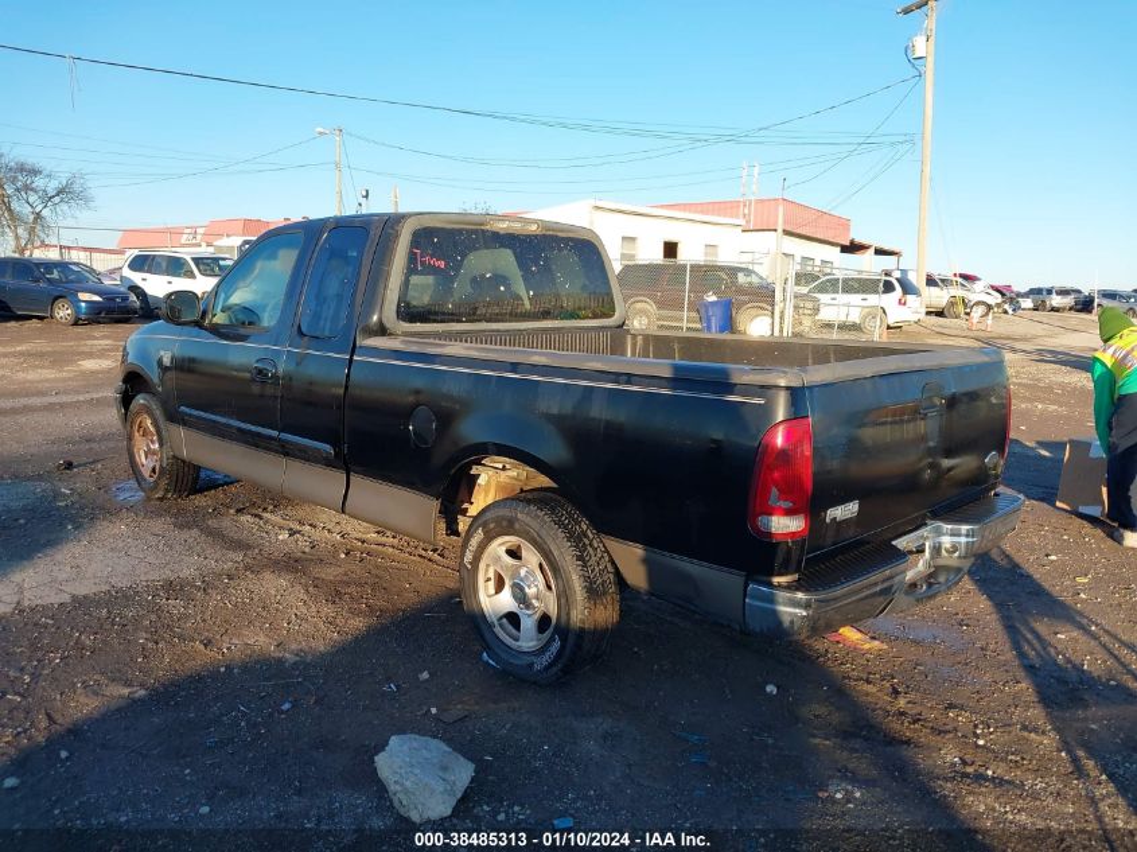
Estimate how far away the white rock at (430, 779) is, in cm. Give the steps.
Endpoints: (378, 753), (456, 805)
True size ~ 31.3 cm
Apparent size = sqrt((456 - 378)**2 + (805 - 753)**2) = 94 px
Focal length ~ 860 px
Depth = focal length * true size / apparent size = 860 * 31.3 / 94 = 286.4 cm
